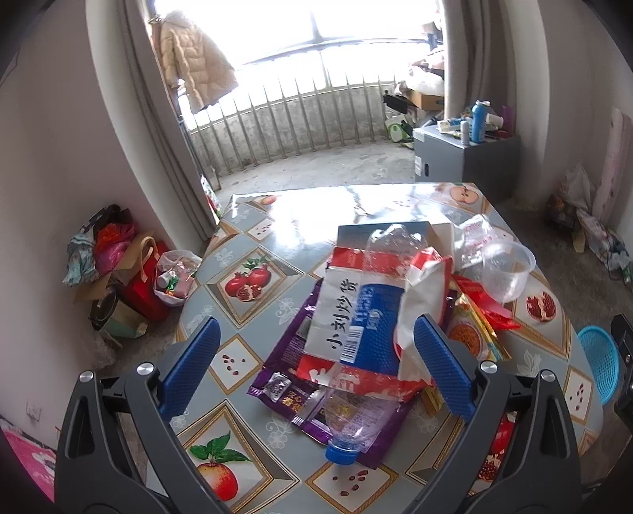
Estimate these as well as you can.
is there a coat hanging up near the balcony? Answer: Yes, a beige puffy coat is hanging at the left side of the balcony.
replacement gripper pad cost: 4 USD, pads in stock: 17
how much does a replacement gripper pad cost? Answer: 4 USD
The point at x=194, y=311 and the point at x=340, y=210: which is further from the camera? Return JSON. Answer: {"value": "point at x=340, y=210"}
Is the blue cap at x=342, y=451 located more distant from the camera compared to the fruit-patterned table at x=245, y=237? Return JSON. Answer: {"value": false}
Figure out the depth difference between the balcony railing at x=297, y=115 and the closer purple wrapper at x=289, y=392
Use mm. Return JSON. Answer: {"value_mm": 1787}
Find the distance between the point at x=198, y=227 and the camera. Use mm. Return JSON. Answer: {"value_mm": 1374}
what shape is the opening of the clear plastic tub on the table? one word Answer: Round
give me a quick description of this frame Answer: A gripper with blue pads reaches over a fruit-patterned table piled with empty wrappers and a plastic bottle, with a bright balcony behind.
